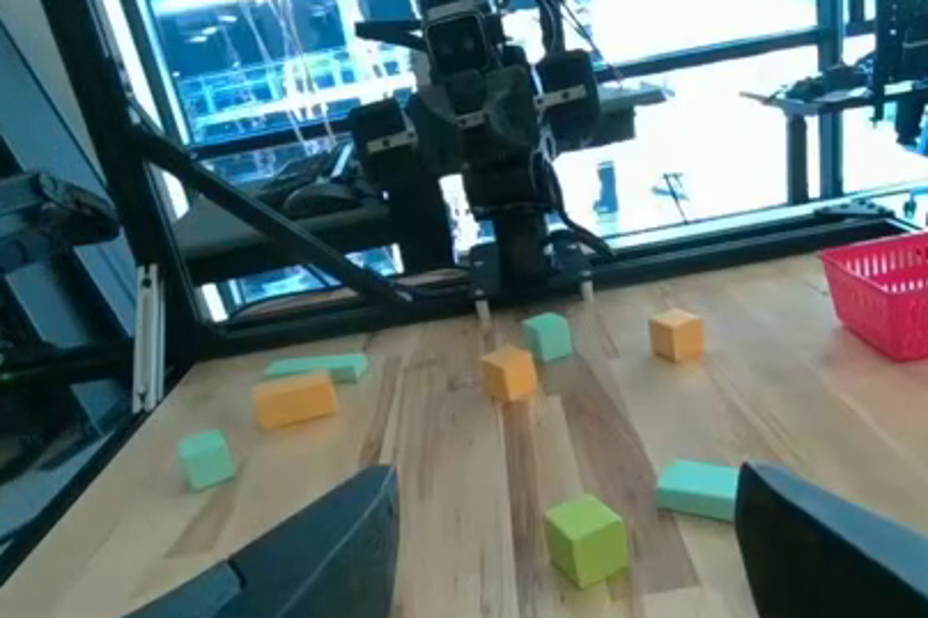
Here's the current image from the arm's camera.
the green cube near 580,522 is the destination; in depth from the camera, the light green block near 357,364 goes closer
The light green block near 357,364, compared to the green cube near 580,522, appears on the left side in the image.
Looking at the image, the green cube near 580,522 is positioned relative to the light green block near 357,364 in this vertical direction: down.
